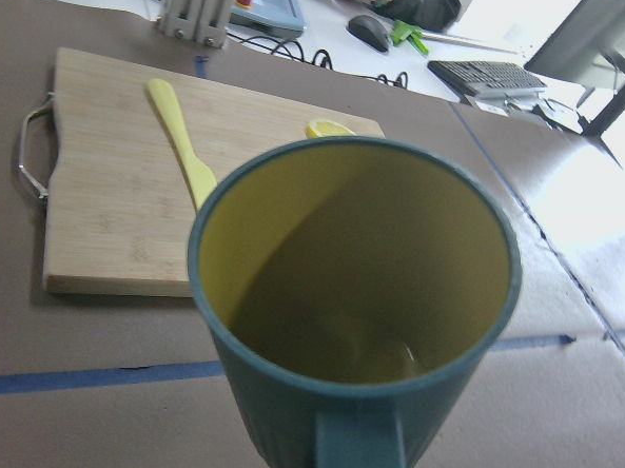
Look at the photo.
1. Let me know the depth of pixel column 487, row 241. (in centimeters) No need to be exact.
Approx. 12 centimeters
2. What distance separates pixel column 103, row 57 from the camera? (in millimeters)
Approx. 424 millimeters
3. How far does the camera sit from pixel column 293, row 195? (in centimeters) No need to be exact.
Approx. 14 centimeters
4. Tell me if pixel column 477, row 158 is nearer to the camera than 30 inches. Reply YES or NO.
YES
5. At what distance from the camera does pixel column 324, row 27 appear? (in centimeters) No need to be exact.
Approx. 99 centimeters
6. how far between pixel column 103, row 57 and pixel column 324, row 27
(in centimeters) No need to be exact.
Approx. 66 centimeters
